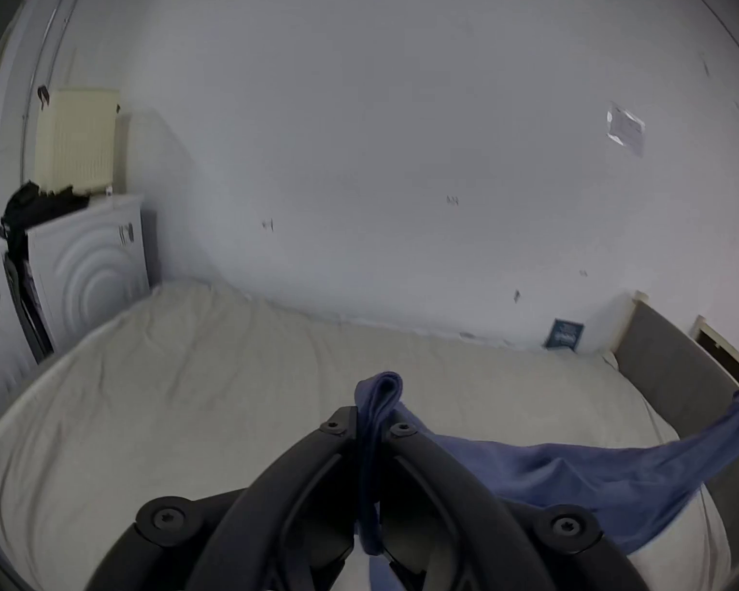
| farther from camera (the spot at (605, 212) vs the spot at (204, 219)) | the spot at (204, 219) |
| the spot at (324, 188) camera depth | 89.4 cm |
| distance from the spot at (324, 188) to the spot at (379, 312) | 50.2 cm |
